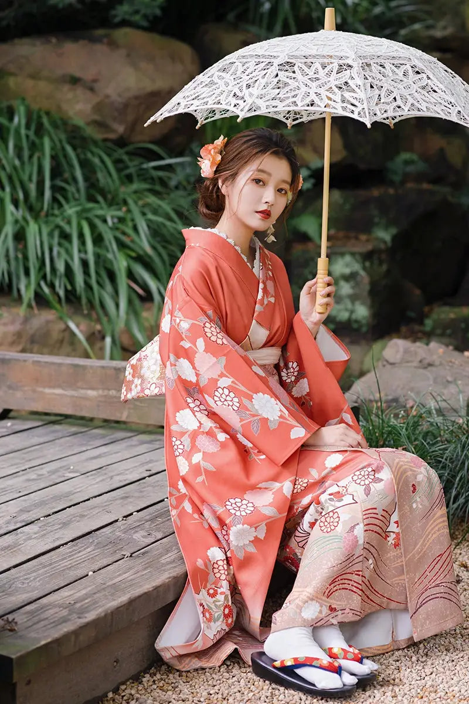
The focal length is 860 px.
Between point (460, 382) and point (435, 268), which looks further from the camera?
point (435, 268)

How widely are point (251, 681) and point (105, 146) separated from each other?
422cm

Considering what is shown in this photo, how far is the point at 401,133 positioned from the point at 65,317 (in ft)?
10.2

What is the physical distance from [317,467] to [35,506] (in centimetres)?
100

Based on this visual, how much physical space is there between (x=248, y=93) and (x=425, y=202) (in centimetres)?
402

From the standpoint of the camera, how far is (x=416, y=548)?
2.46 metres

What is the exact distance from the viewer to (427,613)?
96.5 inches

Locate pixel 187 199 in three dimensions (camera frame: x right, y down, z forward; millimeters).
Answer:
(-318, -1028, 5777)

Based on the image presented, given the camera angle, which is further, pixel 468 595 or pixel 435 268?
pixel 435 268

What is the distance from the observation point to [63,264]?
4879mm

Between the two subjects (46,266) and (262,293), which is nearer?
(262,293)

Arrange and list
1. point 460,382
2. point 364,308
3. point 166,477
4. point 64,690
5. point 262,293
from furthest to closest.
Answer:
1. point 364,308
2. point 460,382
3. point 166,477
4. point 262,293
5. point 64,690

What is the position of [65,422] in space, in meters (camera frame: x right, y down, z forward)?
(-0.78, 0.33, 3.98)

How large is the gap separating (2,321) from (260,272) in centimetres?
243

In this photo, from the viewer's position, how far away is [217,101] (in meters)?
2.48

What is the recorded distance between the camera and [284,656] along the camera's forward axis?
230cm

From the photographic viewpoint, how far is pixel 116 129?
577 centimetres

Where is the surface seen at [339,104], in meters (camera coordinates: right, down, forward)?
(0.28, -0.66, 2.31)

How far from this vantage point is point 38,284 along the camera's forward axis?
4988 millimetres

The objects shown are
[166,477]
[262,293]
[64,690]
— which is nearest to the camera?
[64,690]

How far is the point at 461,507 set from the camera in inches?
135

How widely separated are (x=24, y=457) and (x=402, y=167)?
3.94 m

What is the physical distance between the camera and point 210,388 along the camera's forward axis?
253 cm
